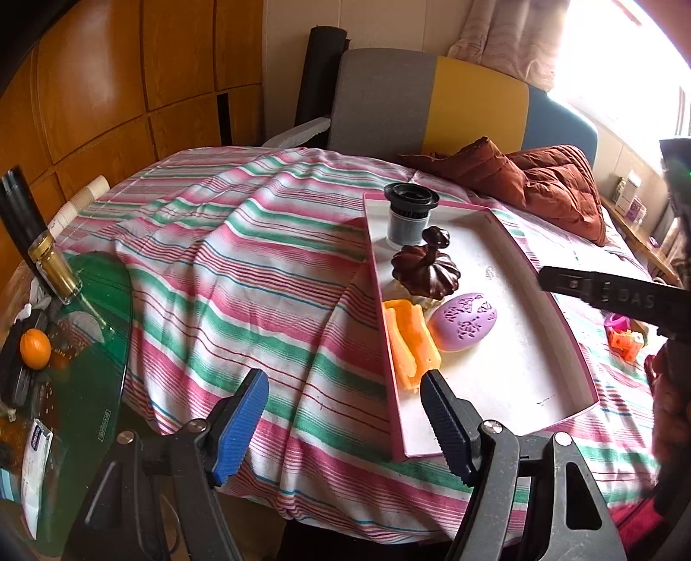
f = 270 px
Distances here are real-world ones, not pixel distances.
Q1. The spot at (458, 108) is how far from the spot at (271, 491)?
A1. About 111 cm.

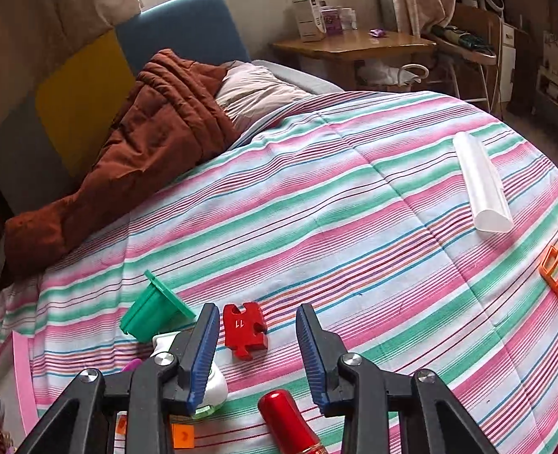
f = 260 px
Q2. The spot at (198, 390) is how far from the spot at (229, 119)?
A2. About 43 cm.

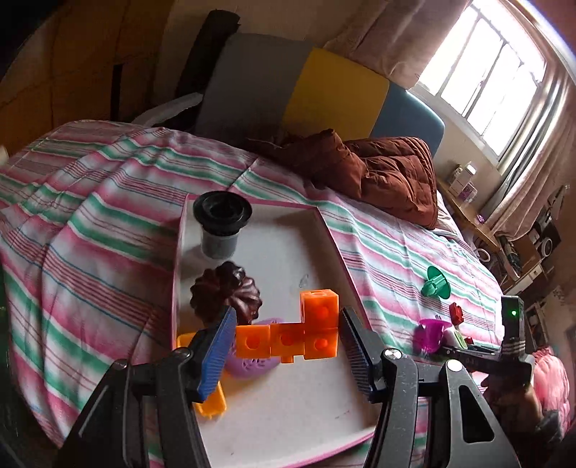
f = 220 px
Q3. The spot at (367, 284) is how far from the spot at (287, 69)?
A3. About 89 cm.

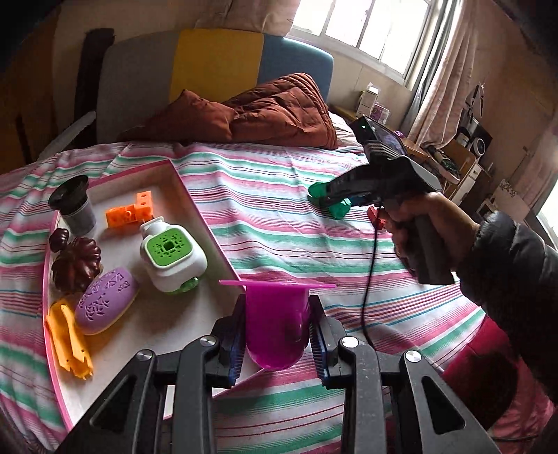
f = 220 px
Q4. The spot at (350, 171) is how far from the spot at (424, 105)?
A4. About 165 cm.

